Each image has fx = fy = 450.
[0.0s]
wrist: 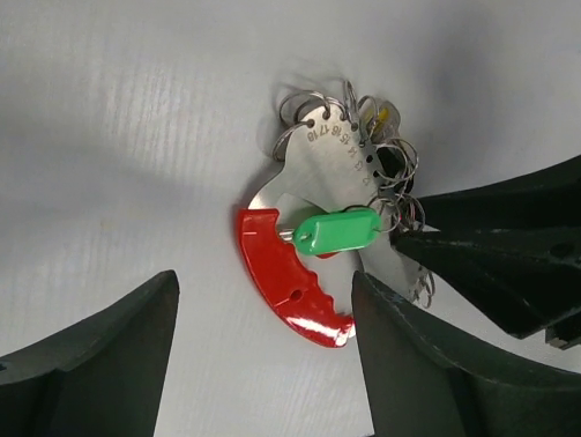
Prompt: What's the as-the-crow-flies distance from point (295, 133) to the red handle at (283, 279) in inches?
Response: 2.8

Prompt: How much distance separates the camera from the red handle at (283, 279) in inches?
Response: 8.8

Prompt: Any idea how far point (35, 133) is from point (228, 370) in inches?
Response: 5.7

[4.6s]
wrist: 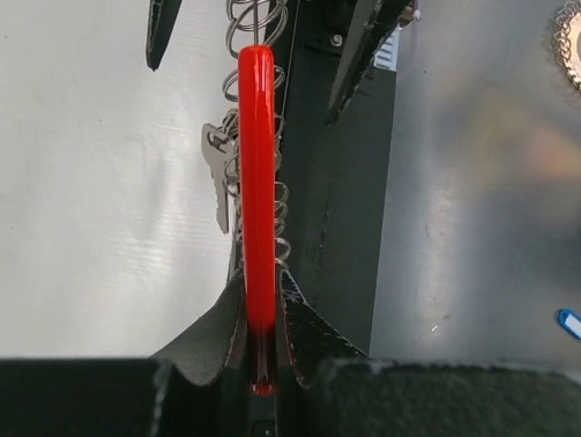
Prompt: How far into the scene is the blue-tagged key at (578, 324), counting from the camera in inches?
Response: 22.2

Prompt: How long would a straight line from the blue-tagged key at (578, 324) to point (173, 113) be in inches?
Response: 21.2

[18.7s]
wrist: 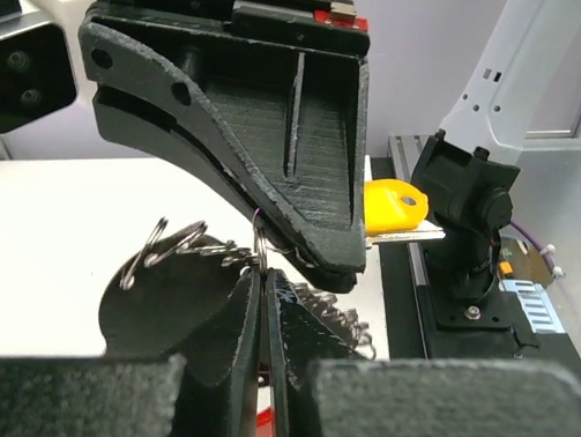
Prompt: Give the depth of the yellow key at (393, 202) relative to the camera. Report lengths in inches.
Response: 5.7

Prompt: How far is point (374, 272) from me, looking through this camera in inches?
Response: 20.4

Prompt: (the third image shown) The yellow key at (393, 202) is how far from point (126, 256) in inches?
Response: 18.9

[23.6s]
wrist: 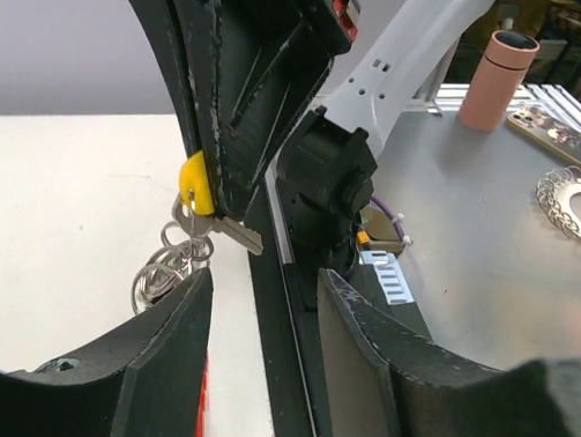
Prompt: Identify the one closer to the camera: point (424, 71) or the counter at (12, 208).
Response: point (424, 71)

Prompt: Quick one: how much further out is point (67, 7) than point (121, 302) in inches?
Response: 5.8

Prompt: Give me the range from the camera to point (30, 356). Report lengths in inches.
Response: 14.9

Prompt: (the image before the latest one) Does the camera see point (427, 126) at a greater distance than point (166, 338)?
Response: yes

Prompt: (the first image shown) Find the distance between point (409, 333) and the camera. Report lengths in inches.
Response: 3.6

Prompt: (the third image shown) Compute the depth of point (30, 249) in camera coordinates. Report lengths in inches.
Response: 22.7

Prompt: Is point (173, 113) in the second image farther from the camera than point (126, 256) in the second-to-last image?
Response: no

